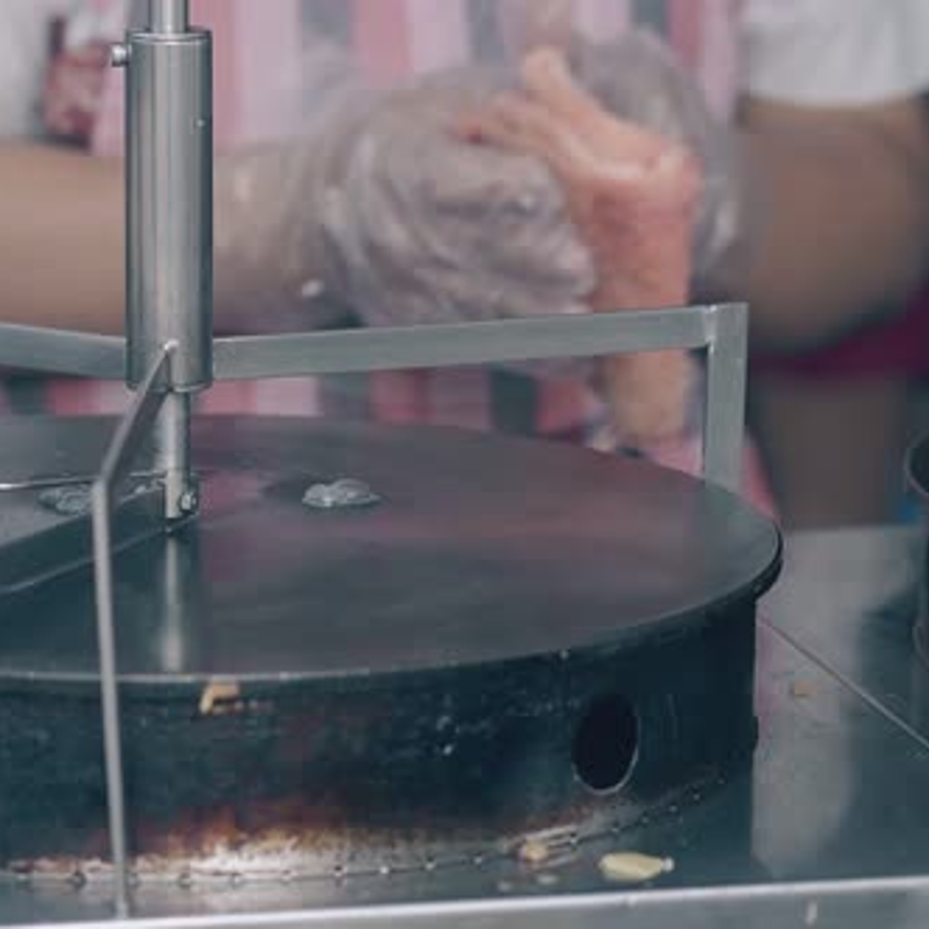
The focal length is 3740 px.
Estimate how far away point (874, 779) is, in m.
1.25
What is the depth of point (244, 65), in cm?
177.6
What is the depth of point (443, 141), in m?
1.66
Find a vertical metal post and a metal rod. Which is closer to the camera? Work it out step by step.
Vertical metal post: at (726, 395), depth ≈ 136.1 cm
Metal rod: at (107, 603), depth ≈ 109.6 cm
Depths: 109.6 < 136.1
Closer to the camera: metal rod
